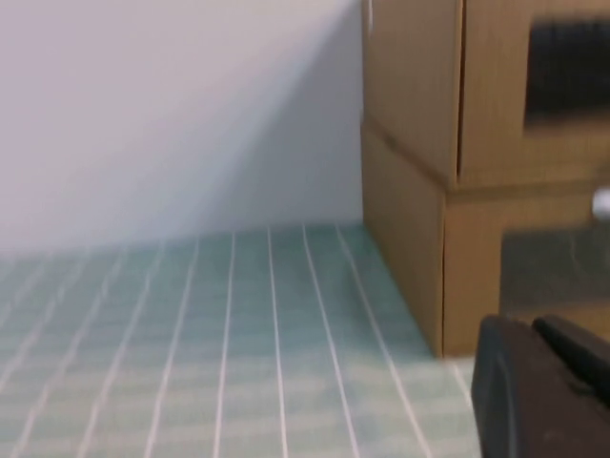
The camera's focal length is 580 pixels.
the point at (181, 356) depth estimate (meters)	0.499
the point at (595, 352) z distance from camera (meters)	0.098
3D dist the point at (181, 356) to the point at (595, 352) (meters)	0.438
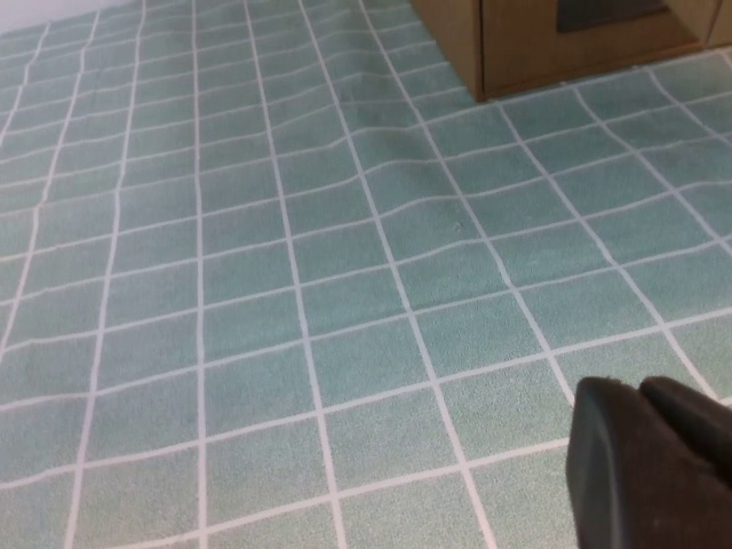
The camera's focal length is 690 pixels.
the point at (711, 509) depth estimate (meters)	0.077
the point at (524, 466) z distance from camera (meters)	0.242
3D dist the point at (136, 195) to the point at (638, 54) (meters)	0.314
